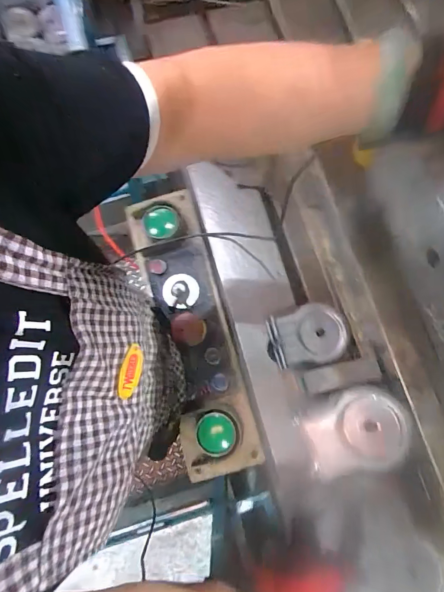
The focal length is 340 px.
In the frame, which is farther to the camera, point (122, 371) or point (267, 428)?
point (267, 428)

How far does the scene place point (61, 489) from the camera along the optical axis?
0.23 m

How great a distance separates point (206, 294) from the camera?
0.65 meters

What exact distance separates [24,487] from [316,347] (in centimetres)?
42.4

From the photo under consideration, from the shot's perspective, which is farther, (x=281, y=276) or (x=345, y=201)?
(x=281, y=276)

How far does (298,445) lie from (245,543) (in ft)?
1.60

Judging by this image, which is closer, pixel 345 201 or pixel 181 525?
pixel 345 201

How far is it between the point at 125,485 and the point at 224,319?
36.1cm

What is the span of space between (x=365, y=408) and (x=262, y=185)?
1.361 ft

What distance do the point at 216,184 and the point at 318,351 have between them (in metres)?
0.35

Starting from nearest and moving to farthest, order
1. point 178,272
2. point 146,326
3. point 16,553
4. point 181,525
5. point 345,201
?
1. point 16,553
2. point 146,326
3. point 345,201
4. point 178,272
5. point 181,525

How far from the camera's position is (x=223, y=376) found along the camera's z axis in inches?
24.43

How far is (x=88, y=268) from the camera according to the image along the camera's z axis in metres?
0.27

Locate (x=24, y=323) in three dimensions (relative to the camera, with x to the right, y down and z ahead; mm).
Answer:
(-122, 17, 210)

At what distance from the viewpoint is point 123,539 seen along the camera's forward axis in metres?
0.88

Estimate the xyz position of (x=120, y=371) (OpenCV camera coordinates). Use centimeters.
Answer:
(-8.7, 6.5, 29.1)

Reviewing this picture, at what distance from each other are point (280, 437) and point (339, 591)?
29.1cm

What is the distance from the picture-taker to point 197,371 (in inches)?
24.72

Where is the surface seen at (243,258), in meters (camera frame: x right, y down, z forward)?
(0.039, -0.068, 0.611)

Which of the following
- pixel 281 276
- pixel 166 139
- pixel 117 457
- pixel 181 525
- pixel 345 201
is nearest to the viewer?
pixel 117 457

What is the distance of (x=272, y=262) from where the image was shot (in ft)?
2.01

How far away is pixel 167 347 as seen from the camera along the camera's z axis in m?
0.52

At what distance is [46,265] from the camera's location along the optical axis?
0.23 metres
